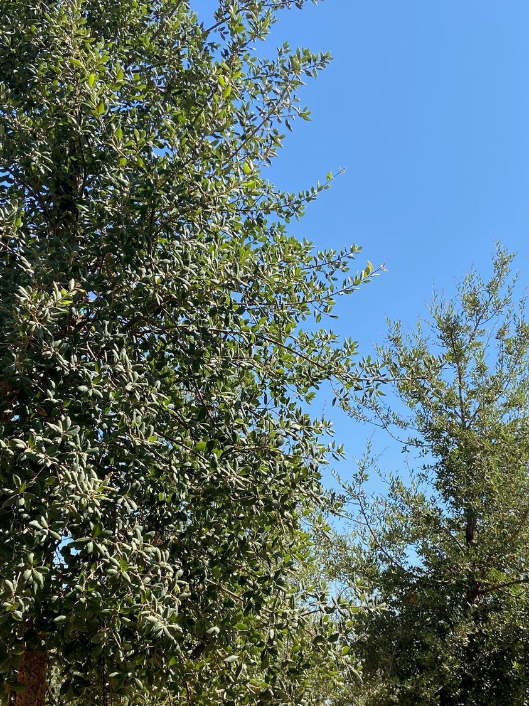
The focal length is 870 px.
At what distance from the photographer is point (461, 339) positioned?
12.1m

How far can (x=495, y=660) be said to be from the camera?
389 inches

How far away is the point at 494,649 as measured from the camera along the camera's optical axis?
9677mm

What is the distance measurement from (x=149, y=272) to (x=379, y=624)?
6330 mm

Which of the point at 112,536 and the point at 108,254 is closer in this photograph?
the point at 112,536

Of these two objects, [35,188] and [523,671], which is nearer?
[35,188]

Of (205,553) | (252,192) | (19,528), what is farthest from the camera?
(252,192)

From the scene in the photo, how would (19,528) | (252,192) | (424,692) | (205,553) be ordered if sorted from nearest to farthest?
1. (19,528)
2. (205,553)
3. (252,192)
4. (424,692)

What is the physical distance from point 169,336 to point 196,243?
740 millimetres

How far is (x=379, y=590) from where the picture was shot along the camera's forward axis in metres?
10.7

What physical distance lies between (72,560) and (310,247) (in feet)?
10.0

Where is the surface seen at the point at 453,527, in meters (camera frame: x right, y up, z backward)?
(2.38, -2.21, -10.95)

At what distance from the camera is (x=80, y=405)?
5382 millimetres

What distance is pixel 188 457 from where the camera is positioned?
18.5 feet

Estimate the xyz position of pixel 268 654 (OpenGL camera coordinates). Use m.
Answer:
(0.03, -2.10, -5.92)

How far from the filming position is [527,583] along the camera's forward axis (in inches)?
394

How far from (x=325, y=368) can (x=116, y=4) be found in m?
3.52

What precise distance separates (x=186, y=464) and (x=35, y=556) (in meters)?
1.31

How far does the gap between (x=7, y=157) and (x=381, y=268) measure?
9.44 ft

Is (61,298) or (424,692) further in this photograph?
(424,692)

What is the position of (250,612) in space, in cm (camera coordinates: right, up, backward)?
(-9, -178, -582)

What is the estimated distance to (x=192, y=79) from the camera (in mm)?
7139

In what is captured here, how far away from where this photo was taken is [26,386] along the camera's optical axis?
5.32m
